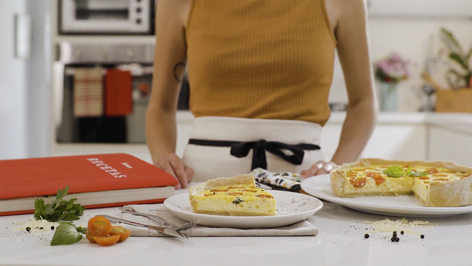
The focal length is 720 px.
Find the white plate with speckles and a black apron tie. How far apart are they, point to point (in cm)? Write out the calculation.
White plate with speckles: at (284, 215), depth ~ 93.1 cm
Black apron tie: at (261, 150), depth ~ 150.1 cm
Difference across the image ~ 7.2 cm
Depth difference = 150.1 - 93.1 = 57.0 cm
Distance = sqrt(difference across the image**2 + depth difference**2) = sqrt(7.2**2 + 57.0**2) = 57.5 cm
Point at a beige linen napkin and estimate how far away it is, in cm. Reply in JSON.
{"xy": [207, 230], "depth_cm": 94.1}
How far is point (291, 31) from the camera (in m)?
1.618
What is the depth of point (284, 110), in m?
1.595
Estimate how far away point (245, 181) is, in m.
1.091
